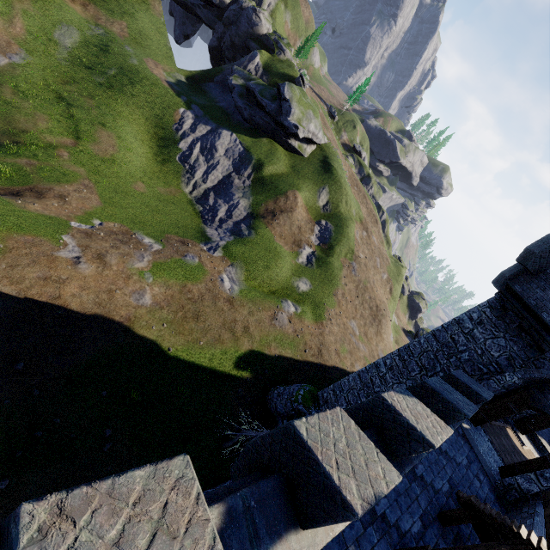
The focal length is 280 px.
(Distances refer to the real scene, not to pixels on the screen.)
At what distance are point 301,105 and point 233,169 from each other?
1469 cm

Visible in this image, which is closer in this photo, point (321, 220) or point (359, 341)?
point (359, 341)

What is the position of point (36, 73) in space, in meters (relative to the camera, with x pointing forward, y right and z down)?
(29.86, -25.89, -21.88)

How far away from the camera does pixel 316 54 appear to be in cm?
7194

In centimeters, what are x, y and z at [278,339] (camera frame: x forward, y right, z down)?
(2377, 26, 561)

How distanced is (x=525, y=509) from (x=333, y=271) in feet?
92.2

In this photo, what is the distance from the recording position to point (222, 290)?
78.9 ft

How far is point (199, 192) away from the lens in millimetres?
36812

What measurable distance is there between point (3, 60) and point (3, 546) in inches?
1725

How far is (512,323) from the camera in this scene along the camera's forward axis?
1189 centimetres

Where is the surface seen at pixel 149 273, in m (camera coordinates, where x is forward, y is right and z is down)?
(20.75, -9.43, -0.10)

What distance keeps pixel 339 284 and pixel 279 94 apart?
1166 inches

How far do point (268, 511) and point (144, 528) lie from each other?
1.93 meters

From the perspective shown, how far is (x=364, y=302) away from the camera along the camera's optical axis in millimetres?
36875

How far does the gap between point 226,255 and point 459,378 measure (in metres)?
22.7

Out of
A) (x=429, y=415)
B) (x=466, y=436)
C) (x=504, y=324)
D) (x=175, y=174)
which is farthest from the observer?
(x=175, y=174)

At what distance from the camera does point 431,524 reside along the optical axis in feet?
22.6

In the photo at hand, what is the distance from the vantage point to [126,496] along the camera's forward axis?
2.34 meters

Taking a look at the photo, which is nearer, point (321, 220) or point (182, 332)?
point (182, 332)

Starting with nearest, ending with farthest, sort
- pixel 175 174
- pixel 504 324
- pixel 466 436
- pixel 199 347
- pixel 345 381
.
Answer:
1. pixel 466 436
2. pixel 504 324
3. pixel 345 381
4. pixel 199 347
5. pixel 175 174

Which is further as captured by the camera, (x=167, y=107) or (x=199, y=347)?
(x=167, y=107)

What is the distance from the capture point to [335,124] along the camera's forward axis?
65.8 metres

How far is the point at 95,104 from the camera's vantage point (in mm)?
32312
